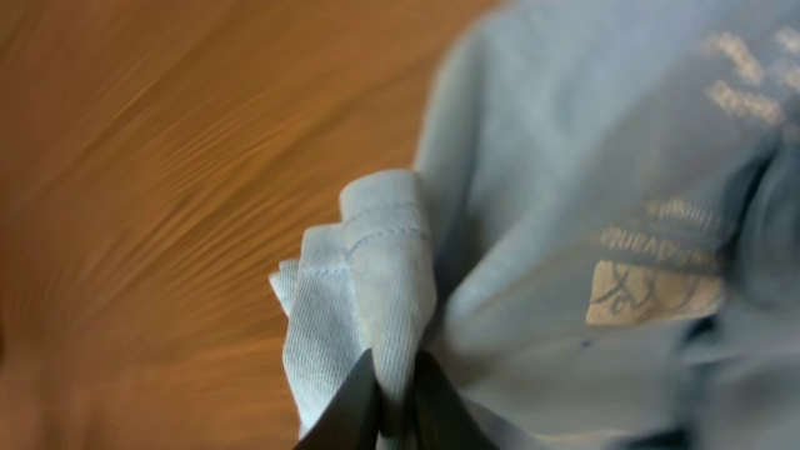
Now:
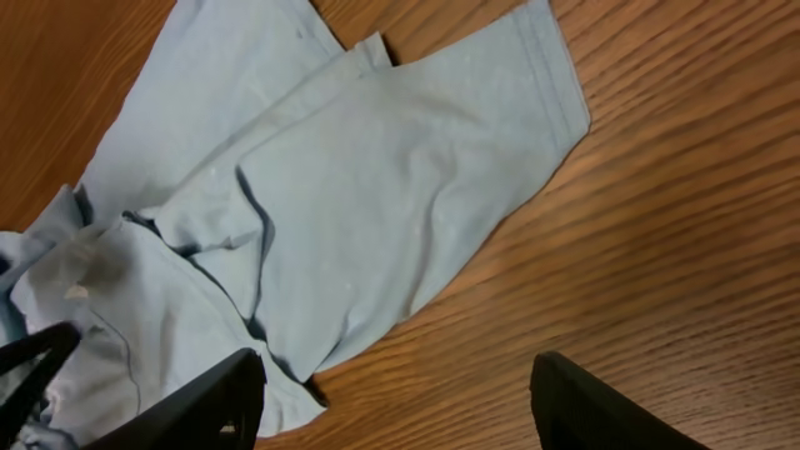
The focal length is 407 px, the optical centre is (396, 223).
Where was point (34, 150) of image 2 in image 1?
[142, 62]
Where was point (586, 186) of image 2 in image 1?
out of view
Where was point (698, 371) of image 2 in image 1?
out of view
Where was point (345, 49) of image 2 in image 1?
out of view
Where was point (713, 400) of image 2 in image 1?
out of view
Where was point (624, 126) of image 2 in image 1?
out of view
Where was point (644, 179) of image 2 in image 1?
out of view
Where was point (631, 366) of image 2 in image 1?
out of view
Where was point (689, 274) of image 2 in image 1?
out of view
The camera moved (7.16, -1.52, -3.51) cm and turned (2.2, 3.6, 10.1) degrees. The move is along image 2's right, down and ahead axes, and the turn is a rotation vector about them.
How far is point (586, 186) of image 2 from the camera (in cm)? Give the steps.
In image 1: out of view, so can't triangulate
Depth ≈ 18.4 cm
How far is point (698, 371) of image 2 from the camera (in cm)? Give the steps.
In image 1: out of view, so can't triangulate
Depth ≈ 17.6 cm
